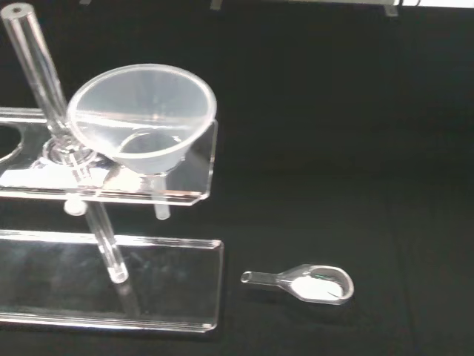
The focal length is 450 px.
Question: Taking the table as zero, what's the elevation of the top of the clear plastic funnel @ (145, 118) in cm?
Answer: 22.4

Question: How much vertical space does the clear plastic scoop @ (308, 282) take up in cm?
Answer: 2.2

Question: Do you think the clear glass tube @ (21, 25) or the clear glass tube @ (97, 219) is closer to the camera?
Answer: clear glass tube @ (21, 25)

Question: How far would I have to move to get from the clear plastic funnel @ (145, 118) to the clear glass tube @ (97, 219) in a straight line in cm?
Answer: 10.0

